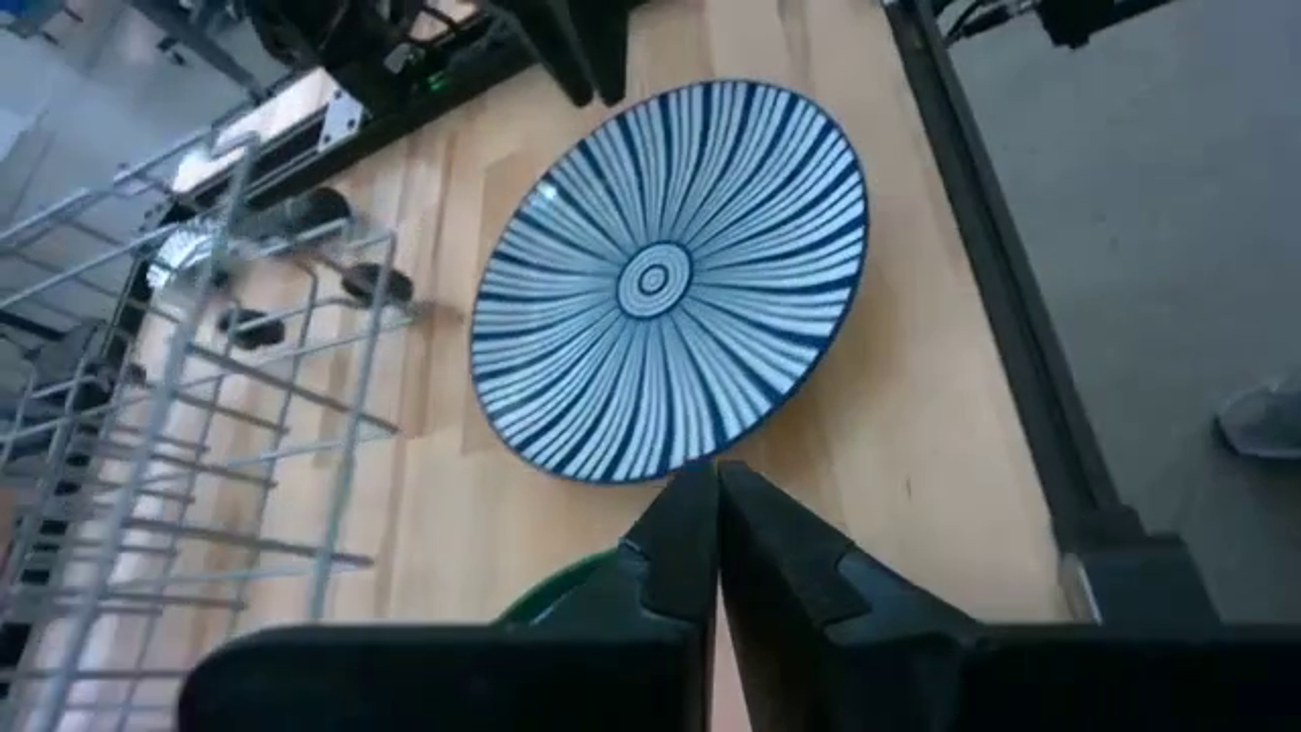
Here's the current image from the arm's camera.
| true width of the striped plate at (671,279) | 0.210m |
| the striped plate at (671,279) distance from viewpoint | 0.321m |
